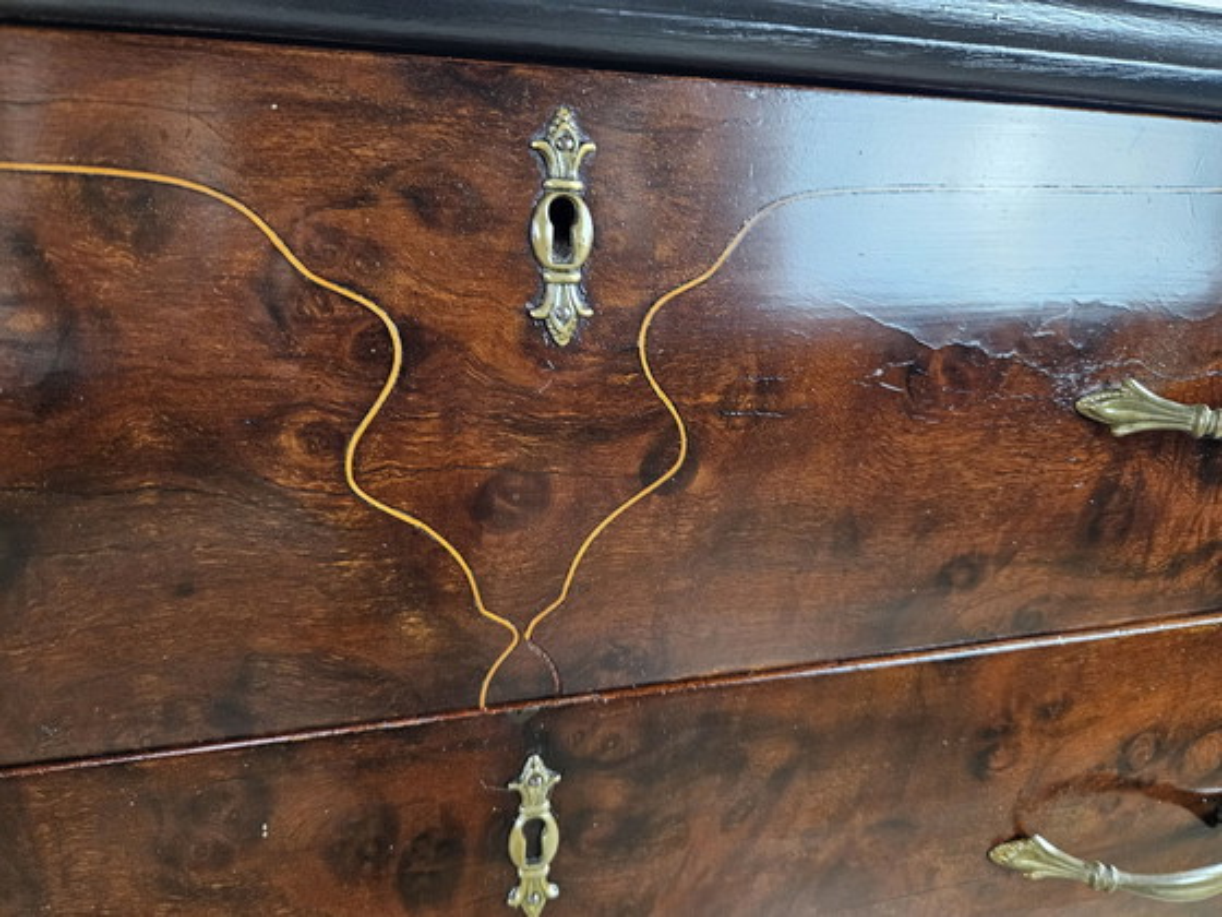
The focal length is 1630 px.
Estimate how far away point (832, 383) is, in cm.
43.6
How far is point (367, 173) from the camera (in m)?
0.39
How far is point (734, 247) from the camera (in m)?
0.42
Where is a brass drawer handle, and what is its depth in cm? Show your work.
Pixel: (1148, 411)
Edge pixels: (1079, 400), (1220, 424)
Size in the image = sqrt((1220 - 1079)^2 + (424 - 400)^2) = 143 px
True size ≈ 4.0 cm
Depth = focal length * true size / size in the image = 1630 * 4.0 / 143 = 45.6 cm
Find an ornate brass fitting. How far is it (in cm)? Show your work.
Pixel: (561, 228)
Edge pixels: (561, 346), (564, 108)
Size in the image = sqrt((564 - 561)^2 + (346 - 108)^2) = 238 px
True size ≈ 5.9 cm
Depth = focal length * true size / size in the image = 1630 * 5.9 / 238 = 40.4 cm
